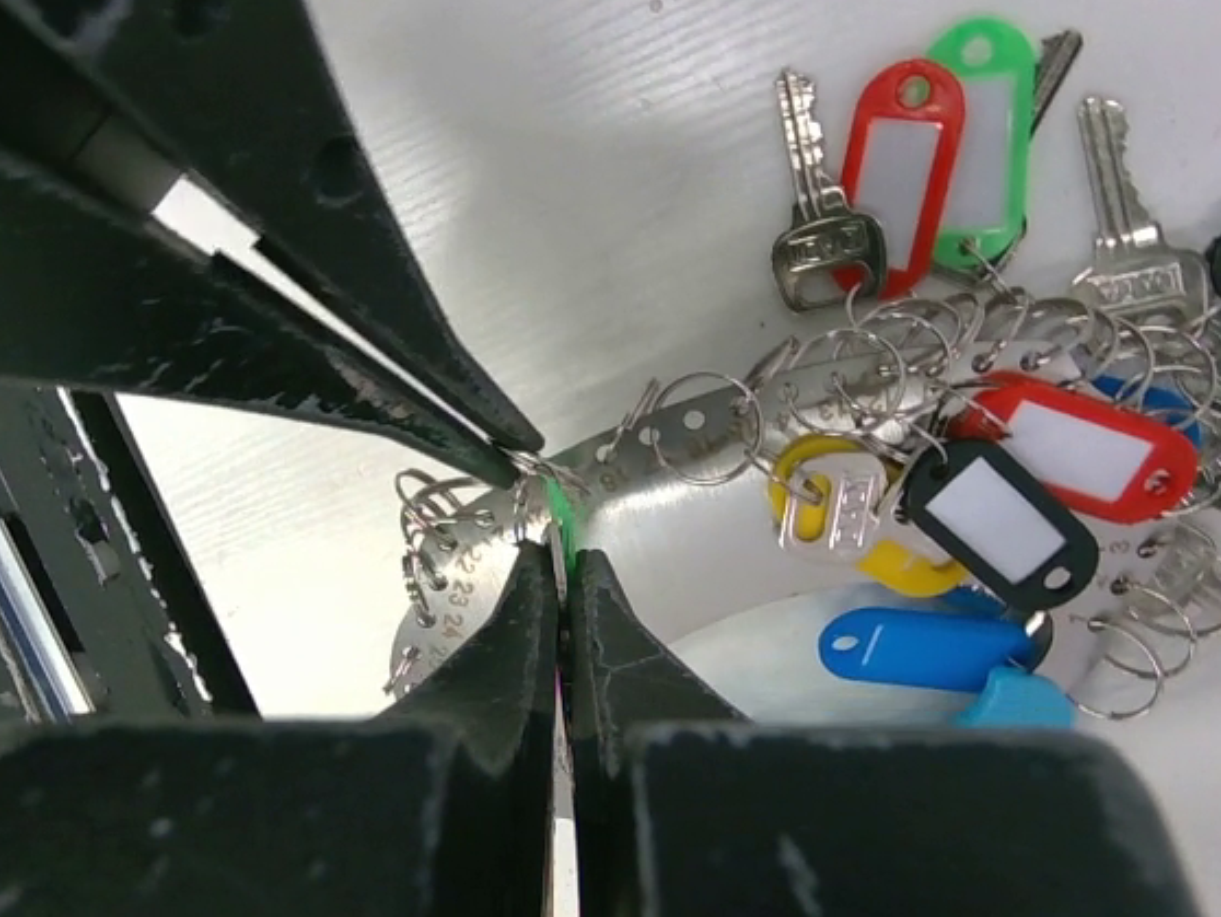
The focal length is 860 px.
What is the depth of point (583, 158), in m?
0.199
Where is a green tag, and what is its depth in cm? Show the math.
Location: (985, 51)
Edge pixels: (978, 18), (989, 256)
Size in pixels = sqrt((989 - 978)**2 + (256 - 18)**2) = 238 px
Actual size ~ 4.7 cm
Distance from the camera = focal length * actual size / size in pixels = 860 * 4.7 / 238 = 17.0 cm
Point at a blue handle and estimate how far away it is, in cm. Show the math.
Location: (893, 646)
Edge pixels: (821, 639), (1026, 659)
Size in pixels = sqrt((1026 - 821)**2 + (659 - 639)**2) = 206 px
Actual size ~ 4.6 cm
Distance from the camera = focal length * actual size / size in pixels = 860 * 4.6 / 206 = 19.2 cm
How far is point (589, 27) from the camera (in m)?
0.192
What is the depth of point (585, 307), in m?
0.207
